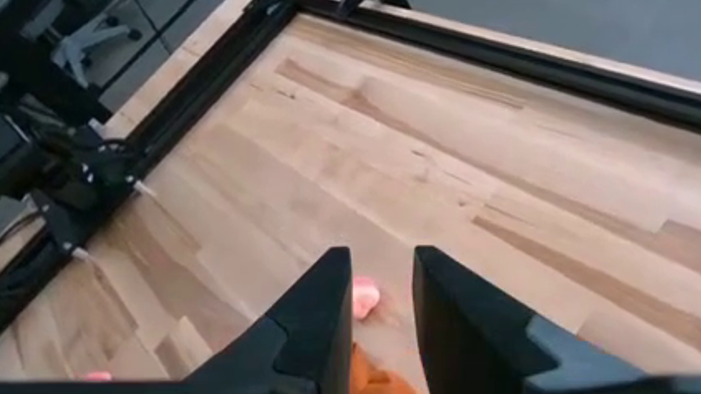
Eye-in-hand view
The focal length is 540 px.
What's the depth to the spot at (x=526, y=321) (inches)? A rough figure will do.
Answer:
Approximately 3 in.
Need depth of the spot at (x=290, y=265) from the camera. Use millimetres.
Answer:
It's about 497 mm away.
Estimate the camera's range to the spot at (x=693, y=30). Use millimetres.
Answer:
It's 1452 mm away.
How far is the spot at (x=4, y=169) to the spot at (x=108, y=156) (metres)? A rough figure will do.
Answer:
They're about 0.14 m apart.
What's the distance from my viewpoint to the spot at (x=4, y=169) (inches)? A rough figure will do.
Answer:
It's roughly 22 in from the lens.
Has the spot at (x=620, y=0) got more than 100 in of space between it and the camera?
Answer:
no
